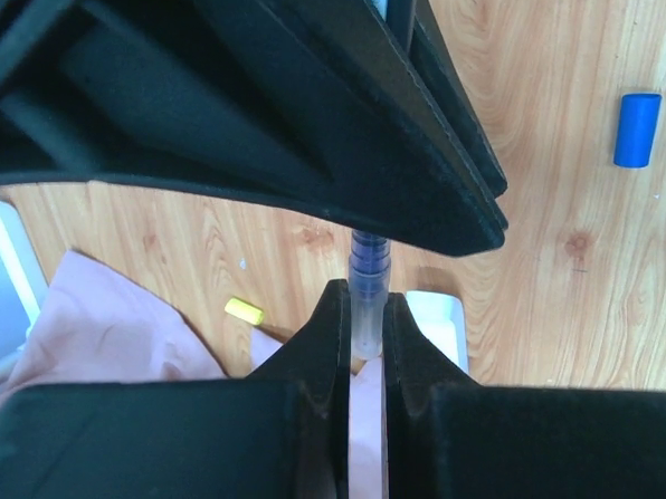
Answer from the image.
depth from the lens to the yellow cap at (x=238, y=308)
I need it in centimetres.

39.5 centimetres

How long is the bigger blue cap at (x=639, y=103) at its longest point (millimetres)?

32 millimetres

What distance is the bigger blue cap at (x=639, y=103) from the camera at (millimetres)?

206 millimetres

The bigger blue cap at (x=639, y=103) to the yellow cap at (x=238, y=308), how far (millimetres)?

316 millimetres

